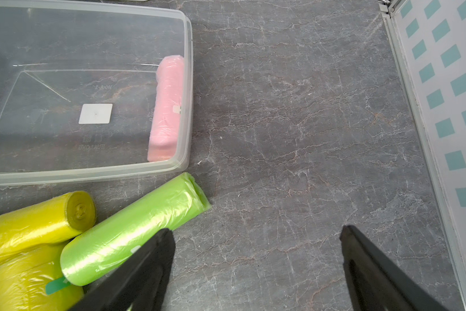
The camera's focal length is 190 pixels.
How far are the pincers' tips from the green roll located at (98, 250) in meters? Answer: 0.21 meters
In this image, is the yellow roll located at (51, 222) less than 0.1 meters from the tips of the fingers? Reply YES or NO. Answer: NO
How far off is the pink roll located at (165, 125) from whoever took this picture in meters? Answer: 0.25 meters
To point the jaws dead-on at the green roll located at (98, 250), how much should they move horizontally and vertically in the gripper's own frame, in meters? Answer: 0.17 meters to the left and 0.10 meters down
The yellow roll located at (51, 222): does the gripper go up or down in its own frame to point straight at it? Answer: down
